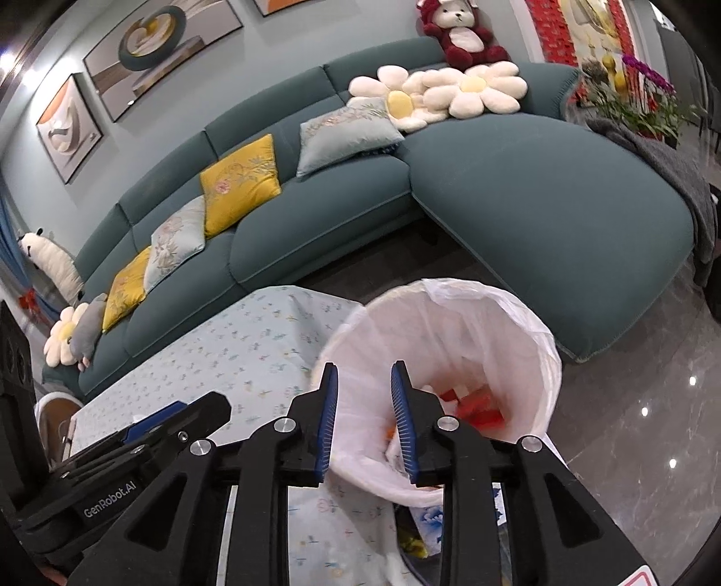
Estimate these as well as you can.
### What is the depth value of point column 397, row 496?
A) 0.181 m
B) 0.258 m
A

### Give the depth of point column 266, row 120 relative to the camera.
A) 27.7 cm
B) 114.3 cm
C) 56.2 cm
B

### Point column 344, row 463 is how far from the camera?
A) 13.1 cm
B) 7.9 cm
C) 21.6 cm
C

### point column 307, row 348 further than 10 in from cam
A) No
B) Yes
B

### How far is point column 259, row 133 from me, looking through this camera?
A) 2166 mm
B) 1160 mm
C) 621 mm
B

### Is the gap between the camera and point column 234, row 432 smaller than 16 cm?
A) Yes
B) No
B

